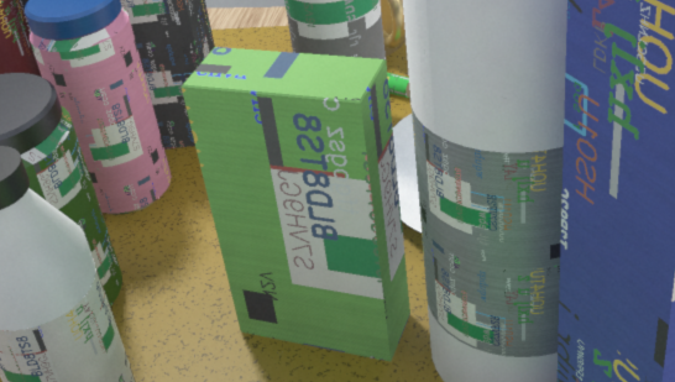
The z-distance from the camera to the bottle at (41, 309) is 16.3 in.
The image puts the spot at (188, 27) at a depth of 25.0 in.
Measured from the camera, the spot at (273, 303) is 20.3 in away.
